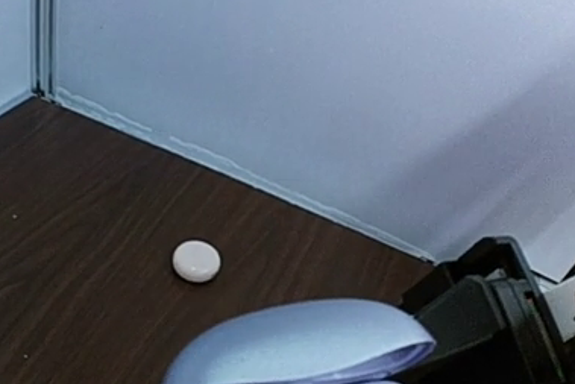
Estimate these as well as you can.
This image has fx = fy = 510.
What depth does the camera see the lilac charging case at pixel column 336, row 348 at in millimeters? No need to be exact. 97
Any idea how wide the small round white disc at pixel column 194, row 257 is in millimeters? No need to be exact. 49
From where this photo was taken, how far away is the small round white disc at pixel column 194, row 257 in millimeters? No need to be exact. 527
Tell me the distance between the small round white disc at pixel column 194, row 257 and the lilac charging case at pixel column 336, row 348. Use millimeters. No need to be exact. 434
